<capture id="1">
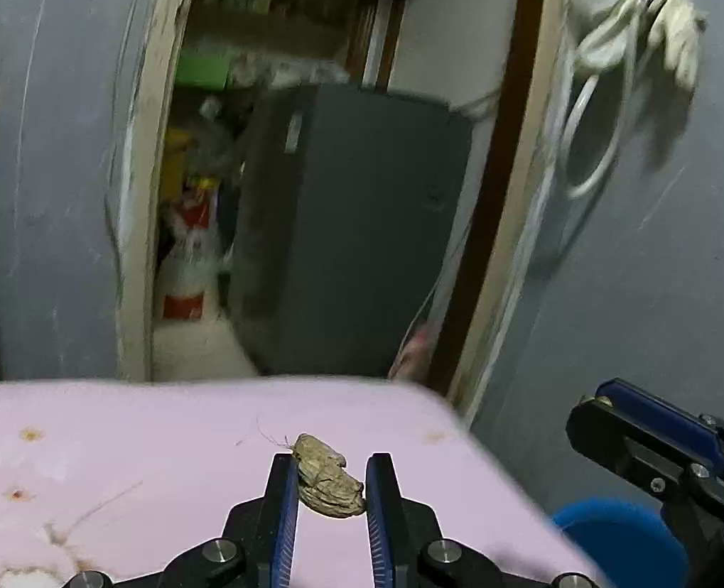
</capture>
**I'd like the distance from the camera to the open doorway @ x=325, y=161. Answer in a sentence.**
The estimated depth of the open doorway @ x=325, y=161 from the camera is 101.3 cm.

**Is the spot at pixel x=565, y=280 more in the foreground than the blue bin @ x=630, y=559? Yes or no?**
No.

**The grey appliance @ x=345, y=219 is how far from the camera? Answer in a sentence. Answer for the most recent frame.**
Seen from the camera, the grey appliance @ x=345, y=219 lies at a depth of 109.3 cm.

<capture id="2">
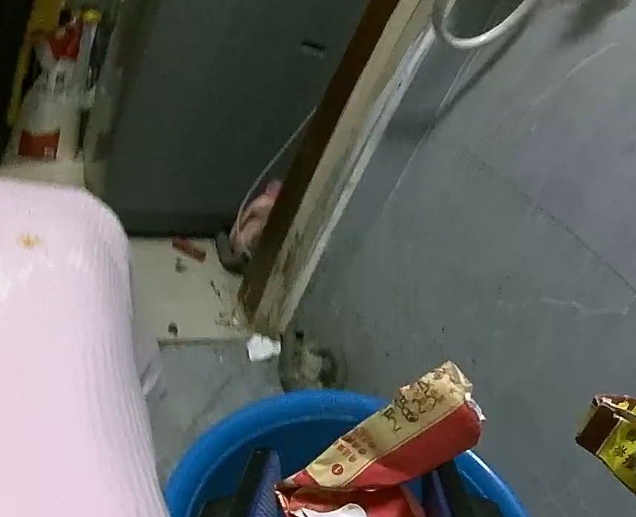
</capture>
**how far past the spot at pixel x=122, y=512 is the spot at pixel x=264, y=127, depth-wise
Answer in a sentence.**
How much farther the spot at pixel x=264, y=127 is than the spot at pixel x=122, y=512 from the camera: 99.8 cm.

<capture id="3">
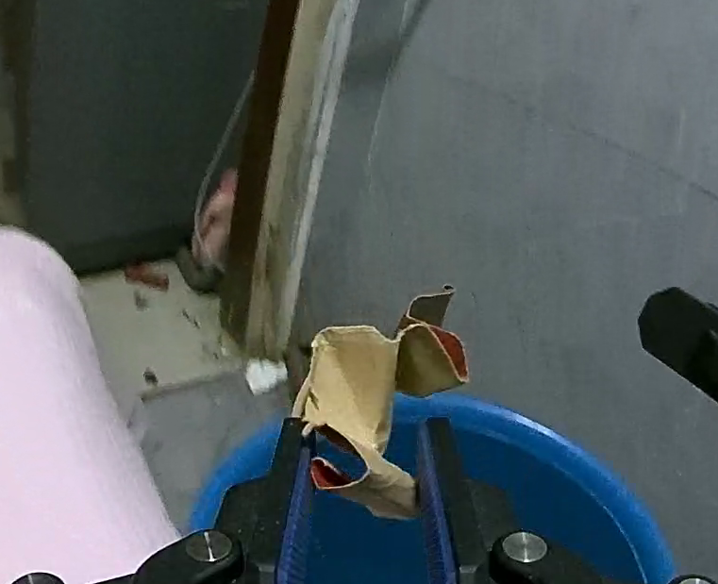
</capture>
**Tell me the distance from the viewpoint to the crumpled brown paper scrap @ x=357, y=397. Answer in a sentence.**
The distance between the lens and the crumpled brown paper scrap @ x=357, y=397 is 12.2 cm.

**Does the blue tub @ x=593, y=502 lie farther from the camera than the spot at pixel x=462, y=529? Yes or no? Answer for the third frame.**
Yes.

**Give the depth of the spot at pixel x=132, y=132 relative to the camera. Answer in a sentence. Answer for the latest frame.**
The distance between the camera and the spot at pixel x=132, y=132 comes out to 102.9 cm.

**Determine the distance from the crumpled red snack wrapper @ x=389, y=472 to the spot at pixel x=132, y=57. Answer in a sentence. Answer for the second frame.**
The straight-line distance between the crumpled red snack wrapper @ x=389, y=472 and the spot at pixel x=132, y=57 is 105.1 cm.

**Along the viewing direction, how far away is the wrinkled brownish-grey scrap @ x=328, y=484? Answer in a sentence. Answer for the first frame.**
Measured from the camera, the wrinkled brownish-grey scrap @ x=328, y=484 is 11.9 cm away.

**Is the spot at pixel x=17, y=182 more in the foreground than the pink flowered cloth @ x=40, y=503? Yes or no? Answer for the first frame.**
No.

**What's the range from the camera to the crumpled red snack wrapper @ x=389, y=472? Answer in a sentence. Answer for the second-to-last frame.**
Looking through the camera, the crumpled red snack wrapper @ x=389, y=472 is about 10.0 cm away.

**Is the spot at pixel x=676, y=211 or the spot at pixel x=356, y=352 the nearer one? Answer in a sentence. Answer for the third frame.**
Of the spot at pixel x=356, y=352 and the spot at pixel x=676, y=211, the one nearer the lens is the spot at pixel x=356, y=352.

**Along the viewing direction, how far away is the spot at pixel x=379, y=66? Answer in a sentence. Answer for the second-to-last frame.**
The spot at pixel x=379, y=66 lies at roughly 74.8 cm from the camera.

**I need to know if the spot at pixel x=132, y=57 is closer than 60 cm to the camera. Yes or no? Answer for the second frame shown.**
No.

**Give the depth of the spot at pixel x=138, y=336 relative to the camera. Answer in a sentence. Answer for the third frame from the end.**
Looking through the camera, the spot at pixel x=138, y=336 is about 61.8 cm away.

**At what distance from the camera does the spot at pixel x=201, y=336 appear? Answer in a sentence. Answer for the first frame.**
The distance between the camera and the spot at pixel x=201, y=336 comes out to 144.3 cm.

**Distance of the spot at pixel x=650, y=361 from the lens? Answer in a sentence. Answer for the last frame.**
From the lens, the spot at pixel x=650, y=361 is about 60.7 cm away.

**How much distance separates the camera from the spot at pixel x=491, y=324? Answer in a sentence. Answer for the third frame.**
The spot at pixel x=491, y=324 lies at roughly 78.8 cm from the camera.

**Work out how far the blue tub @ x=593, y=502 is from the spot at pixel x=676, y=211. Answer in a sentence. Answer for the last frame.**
The distance of the blue tub @ x=593, y=502 from the spot at pixel x=676, y=211 is about 36.9 cm.

